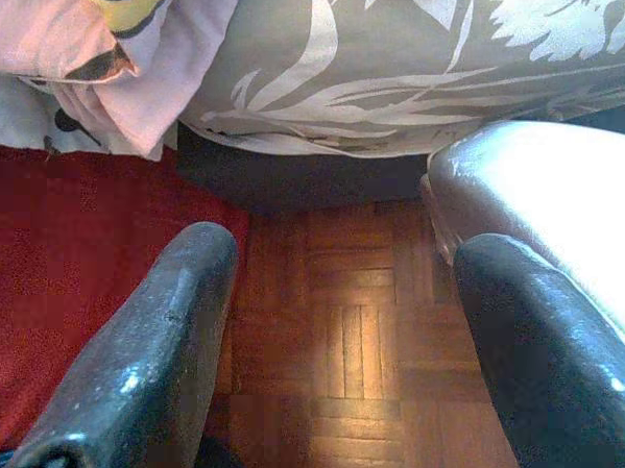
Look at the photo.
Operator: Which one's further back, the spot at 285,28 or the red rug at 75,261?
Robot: It's the red rug at 75,261.
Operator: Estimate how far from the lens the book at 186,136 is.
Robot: I can't see the book here.
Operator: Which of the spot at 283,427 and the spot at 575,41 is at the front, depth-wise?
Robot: The closer one is the spot at 575,41.
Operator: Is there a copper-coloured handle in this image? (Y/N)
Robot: N
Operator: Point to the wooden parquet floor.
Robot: 340,334
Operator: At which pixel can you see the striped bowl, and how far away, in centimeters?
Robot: No striped bowl in view, so I can't say.
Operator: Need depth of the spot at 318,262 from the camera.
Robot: The depth is 64.7 cm.
